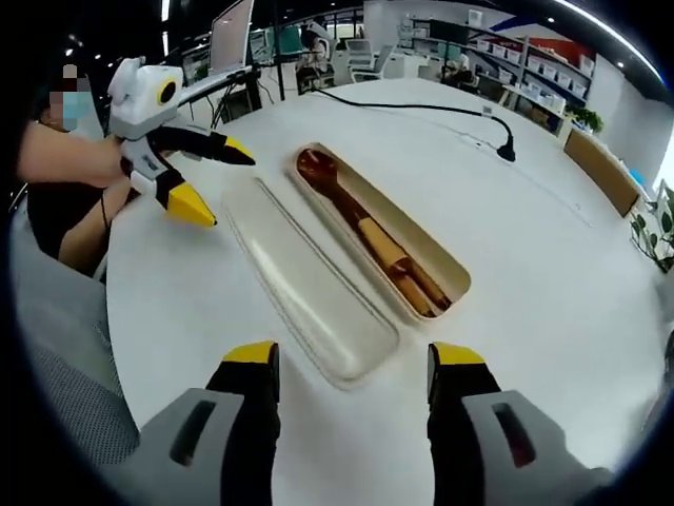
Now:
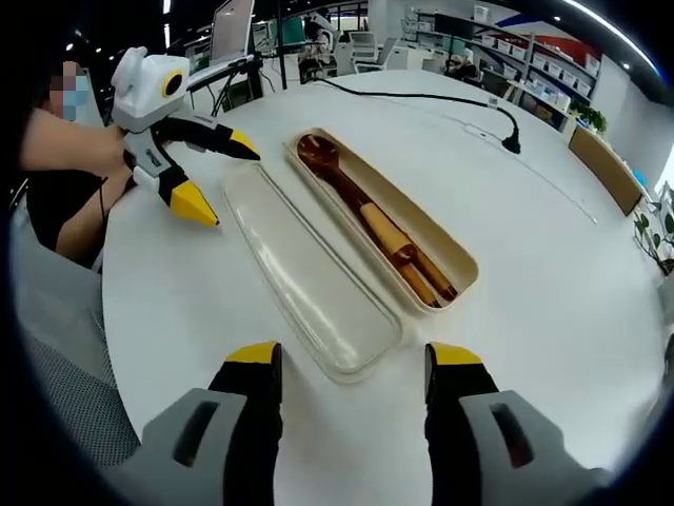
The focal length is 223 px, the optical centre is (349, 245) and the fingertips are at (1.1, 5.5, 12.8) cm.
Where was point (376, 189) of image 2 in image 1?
[374, 204]
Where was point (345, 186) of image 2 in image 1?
[344, 200]
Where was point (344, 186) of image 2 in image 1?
[343, 200]
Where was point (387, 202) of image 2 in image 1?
[384, 217]
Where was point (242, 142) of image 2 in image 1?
[236, 147]
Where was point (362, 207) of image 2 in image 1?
[360, 221]
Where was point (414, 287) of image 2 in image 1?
[409, 298]
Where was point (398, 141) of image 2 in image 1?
[394, 154]
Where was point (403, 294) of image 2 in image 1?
[399, 305]
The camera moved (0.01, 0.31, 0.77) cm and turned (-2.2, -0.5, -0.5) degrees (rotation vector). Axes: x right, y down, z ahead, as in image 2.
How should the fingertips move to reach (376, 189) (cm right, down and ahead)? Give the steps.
Match in image 1: (374, 204)
Lens distortion: small
Corrected for the turn = (374, 204) rotated by (2.2, 0.5, 0.5) degrees = (377, 195)
Parallax in y = 195 - 189 = 6 px, too small to triangulate
Depth by eye ≈ 18.2 cm
Right of the camera ≈ 2.3 cm
Down from the camera ≈ -4.7 cm
From the fingertips = (right, down, depth) - fingertips = (2.3, -4.7, 18.2) - (1.1, 5.5, 12.8) = (1.2, -10.2, 5.4) cm
Between the fingers? no
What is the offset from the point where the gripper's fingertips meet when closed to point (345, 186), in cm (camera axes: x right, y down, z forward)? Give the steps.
Match in image 1: (344, 200)
Lens distortion: small
Corrected for the turn = (344, 200) rotated by (2.2, 0.5, 0.5) degrees = (346, 191)
Parallax in y = 191 - 186 = 5 px, too small to triangulate
Depth by eye ≈ 18.3 cm
Right of the camera ≈ -0.3 cm
Down from the camera ≈ -5.0 cm
From the fingertips = (right, down, depth) - fingertips = (-0.3, -5.0, 18.3) - (1.1, 5.5, 12.8) = (-1.4, -10.5, 5.5) cm
Between the fingers? no
